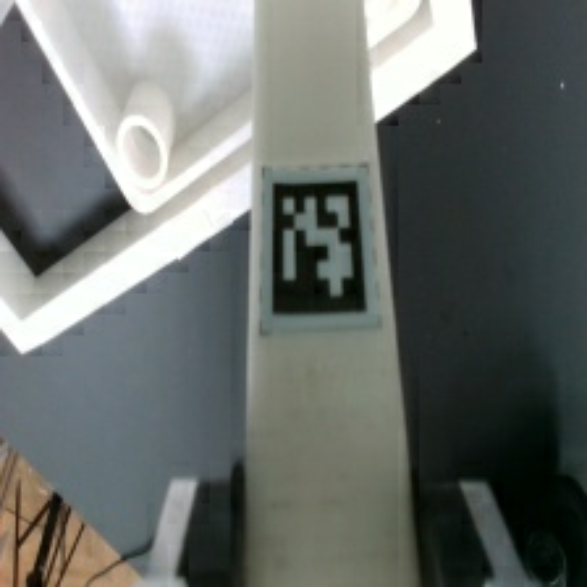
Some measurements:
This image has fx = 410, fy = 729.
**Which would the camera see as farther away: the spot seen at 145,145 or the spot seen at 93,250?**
The spot seen at 93,250

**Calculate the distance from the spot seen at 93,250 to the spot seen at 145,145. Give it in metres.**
0.086 m

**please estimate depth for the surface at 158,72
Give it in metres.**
0.288 m

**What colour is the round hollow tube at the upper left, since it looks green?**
It's white, not green.

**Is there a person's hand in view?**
No, no hand is visible.

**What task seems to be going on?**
Probably assembling white furniture parts.

